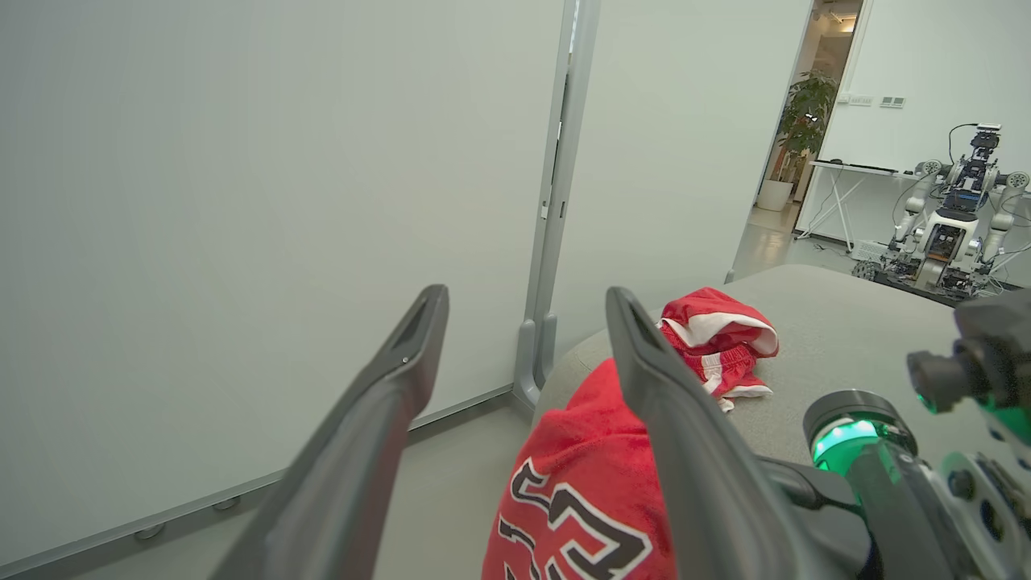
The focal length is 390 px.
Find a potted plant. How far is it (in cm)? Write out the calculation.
Position in the image: (814, 91)
Endpoints: (777, 210), (819, 71)
Apparent span = sqrt((819 - 777)^2 + (210 - 71)^2) = 145 px
True span: about 129.8 cm
Distance = focal length * true span / apparent span = 390 * 129.8 / 145 = 349.1 cm
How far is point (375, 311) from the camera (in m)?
0.625
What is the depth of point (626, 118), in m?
0.833
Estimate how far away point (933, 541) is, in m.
0.106
